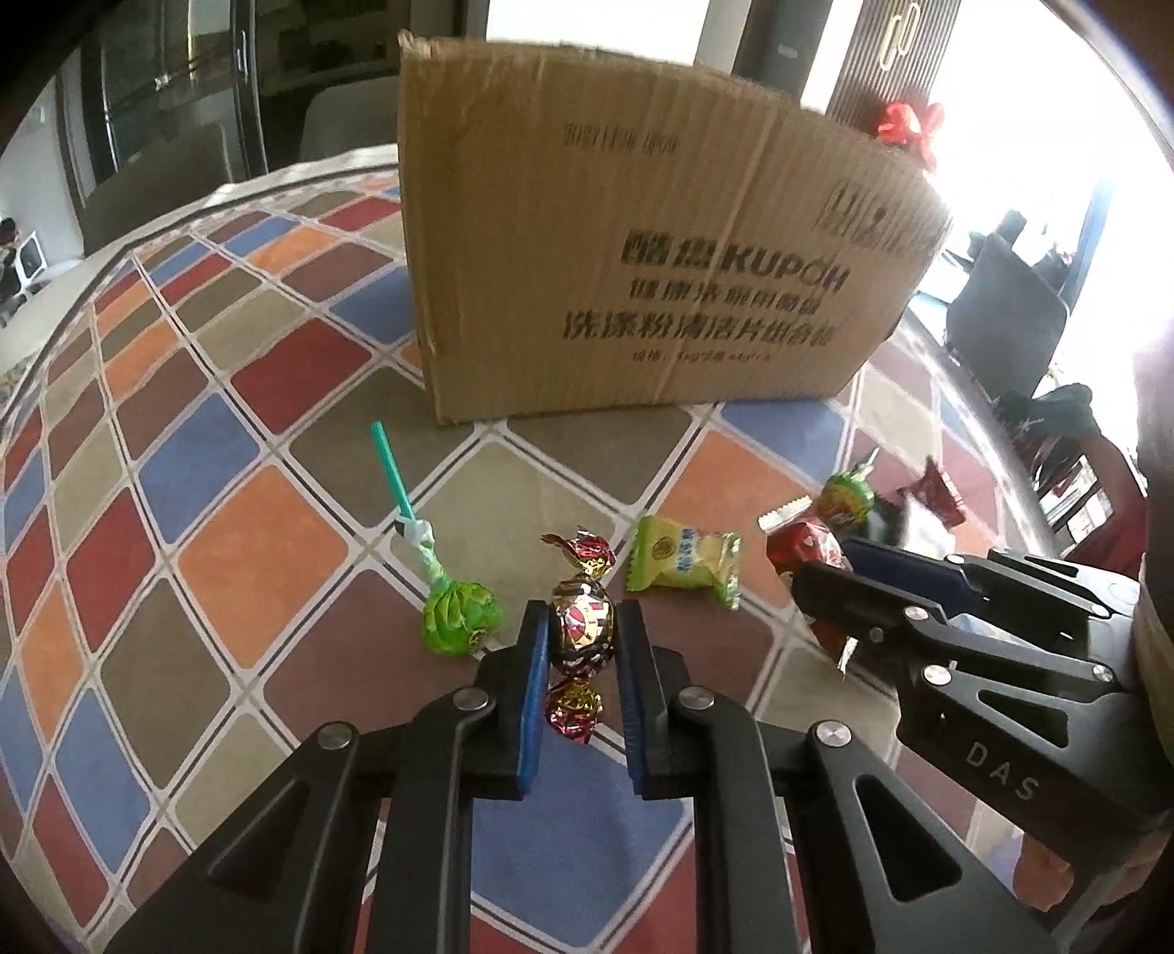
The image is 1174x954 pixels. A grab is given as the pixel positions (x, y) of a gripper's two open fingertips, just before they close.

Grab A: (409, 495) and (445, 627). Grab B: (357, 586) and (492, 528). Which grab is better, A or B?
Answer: B

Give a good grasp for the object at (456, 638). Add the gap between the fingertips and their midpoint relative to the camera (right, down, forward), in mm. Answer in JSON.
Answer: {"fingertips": [[383, 578], [481, 554]], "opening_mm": 35, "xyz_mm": [-51, 23, 147]}

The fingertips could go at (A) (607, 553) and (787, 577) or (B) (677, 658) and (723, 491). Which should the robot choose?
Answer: B

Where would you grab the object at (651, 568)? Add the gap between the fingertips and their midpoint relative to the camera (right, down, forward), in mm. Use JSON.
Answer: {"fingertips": [[678, 631], [710, 506]], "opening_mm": 56, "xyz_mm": [44, 25, 168]}

